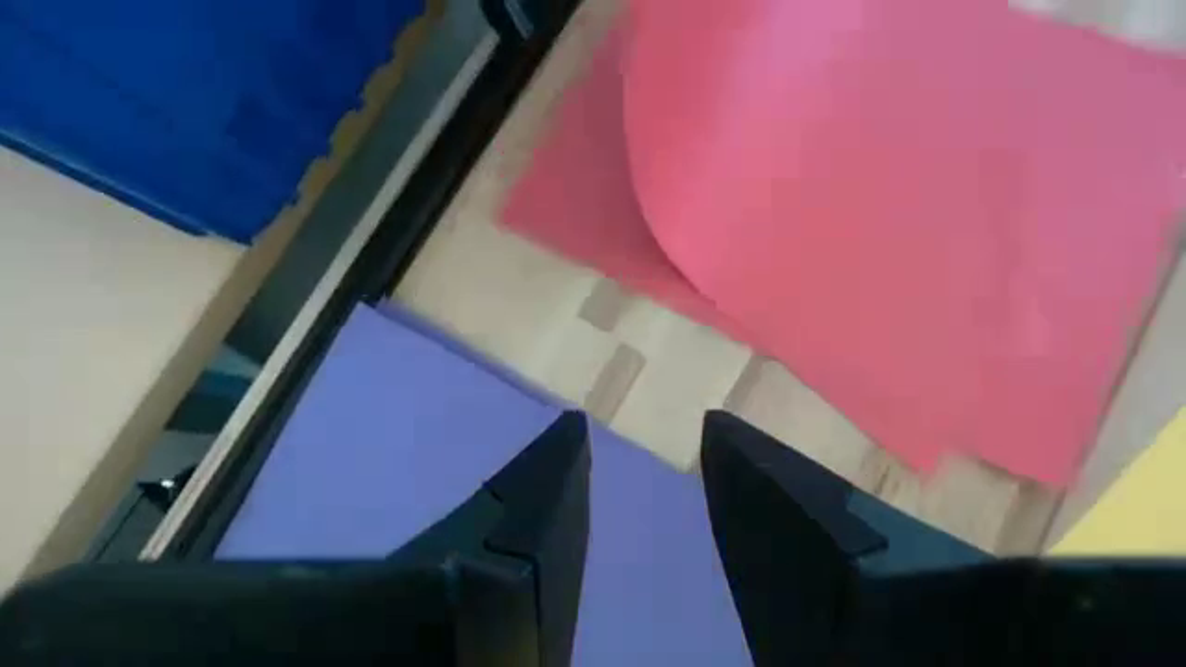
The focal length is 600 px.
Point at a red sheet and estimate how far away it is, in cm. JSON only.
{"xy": [899, 163], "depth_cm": 31.1}
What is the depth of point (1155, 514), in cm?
25.9
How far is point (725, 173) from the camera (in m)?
0.323
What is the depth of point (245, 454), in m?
0.313
